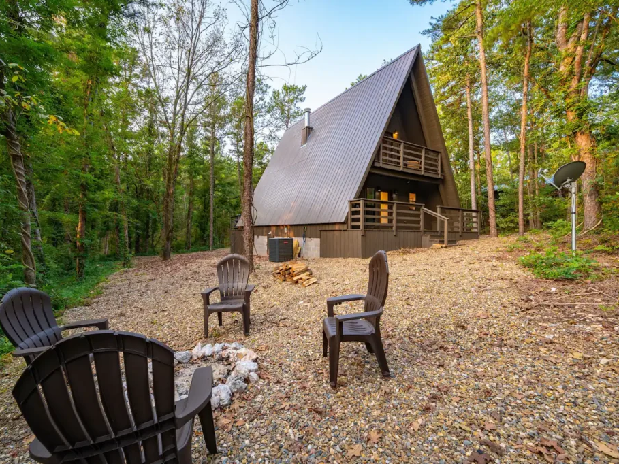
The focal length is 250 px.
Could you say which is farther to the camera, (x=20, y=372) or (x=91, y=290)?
(x=91, y=290)

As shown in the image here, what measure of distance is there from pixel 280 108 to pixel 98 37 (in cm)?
1572

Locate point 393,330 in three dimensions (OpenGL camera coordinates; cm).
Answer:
(111, -132, -346)

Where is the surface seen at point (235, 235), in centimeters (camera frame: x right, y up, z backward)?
(-411, -18, -1361)

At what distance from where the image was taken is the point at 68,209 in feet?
33.3

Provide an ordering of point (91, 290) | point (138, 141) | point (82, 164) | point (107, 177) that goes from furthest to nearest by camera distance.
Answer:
point (138, 141) → point (107, 177) → point (82, 164) → point (91, 290)

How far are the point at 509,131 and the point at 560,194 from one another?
793 cm

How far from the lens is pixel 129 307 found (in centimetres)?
525

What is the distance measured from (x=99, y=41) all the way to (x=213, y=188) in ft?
41.7

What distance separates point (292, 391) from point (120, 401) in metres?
1.52

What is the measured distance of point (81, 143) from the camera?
7.66m

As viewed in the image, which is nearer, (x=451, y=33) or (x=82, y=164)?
(x=82, y=164)

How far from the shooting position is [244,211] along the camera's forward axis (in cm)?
702

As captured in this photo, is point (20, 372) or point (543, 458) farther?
point (20, 372)

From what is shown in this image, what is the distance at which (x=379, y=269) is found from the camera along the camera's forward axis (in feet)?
9.07

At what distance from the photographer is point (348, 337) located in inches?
96.0

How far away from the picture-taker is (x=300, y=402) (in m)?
2.20

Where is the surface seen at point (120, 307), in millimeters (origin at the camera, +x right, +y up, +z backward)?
(-4077, -1638, -5210)

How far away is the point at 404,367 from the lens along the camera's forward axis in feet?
8.70

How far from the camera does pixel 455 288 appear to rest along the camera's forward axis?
15.4 feet

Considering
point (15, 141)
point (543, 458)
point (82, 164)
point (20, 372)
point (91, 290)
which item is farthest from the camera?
point (82, 164)

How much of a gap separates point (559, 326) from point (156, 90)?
612 inches

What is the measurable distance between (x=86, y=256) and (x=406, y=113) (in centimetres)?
1539
